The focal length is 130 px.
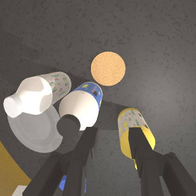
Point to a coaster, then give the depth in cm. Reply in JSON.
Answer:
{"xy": [108, 69], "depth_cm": 30.6}

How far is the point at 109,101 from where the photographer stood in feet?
1.090

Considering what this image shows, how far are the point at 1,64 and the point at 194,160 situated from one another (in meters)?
0.806

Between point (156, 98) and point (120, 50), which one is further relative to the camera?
point (156, 98)

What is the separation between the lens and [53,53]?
1.027 ft

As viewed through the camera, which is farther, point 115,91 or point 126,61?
point 115,91

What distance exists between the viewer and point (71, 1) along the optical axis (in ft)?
0.888

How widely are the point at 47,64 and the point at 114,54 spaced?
18.0cm

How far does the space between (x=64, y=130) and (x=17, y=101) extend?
7.6cm

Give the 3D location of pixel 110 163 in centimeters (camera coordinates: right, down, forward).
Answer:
(3.8, 22.0, 38.9)

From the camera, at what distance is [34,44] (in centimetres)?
31.1

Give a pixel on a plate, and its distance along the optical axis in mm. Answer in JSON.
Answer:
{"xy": [37, 130], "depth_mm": 377}

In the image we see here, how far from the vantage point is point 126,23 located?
274 mm

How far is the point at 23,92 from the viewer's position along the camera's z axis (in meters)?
0.170

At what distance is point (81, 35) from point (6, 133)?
461 millimetres

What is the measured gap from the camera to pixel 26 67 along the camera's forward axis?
0.330 metres

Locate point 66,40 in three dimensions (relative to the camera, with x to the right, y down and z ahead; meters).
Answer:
(-0.086, -0.149, 0.301)

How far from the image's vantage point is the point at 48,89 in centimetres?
20.8

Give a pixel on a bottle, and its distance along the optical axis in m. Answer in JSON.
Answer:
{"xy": [79, 109], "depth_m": 0.179}
